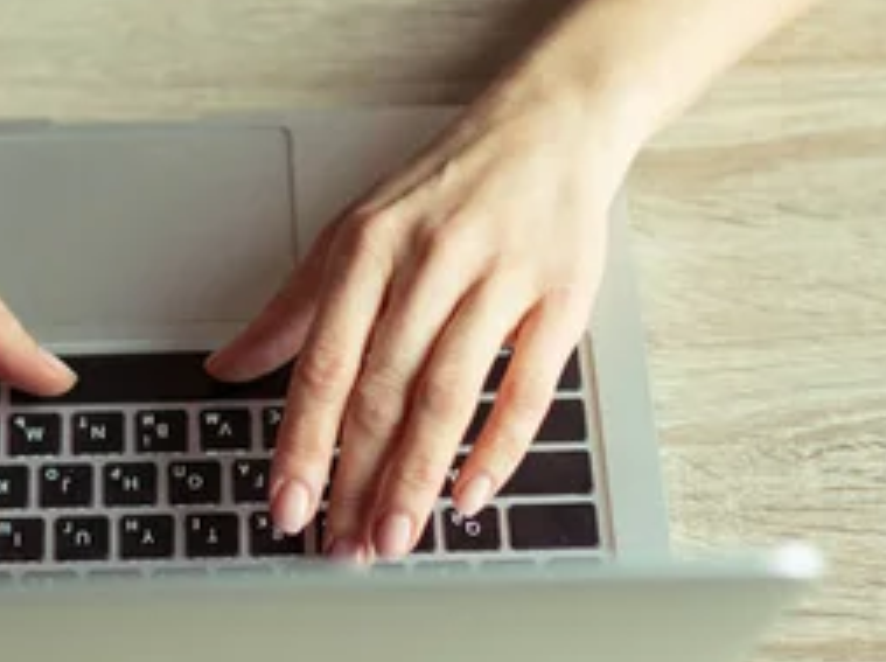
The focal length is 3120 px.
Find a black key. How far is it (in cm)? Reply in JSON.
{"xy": [159, 380], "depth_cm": 91.7}
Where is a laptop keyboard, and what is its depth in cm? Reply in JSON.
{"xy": [155, 481], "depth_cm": 89.5}
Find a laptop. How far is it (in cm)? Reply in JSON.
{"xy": [134, 509], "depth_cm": 89.1}
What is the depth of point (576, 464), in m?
0.90
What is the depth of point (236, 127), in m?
0.98
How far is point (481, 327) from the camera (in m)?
0.90
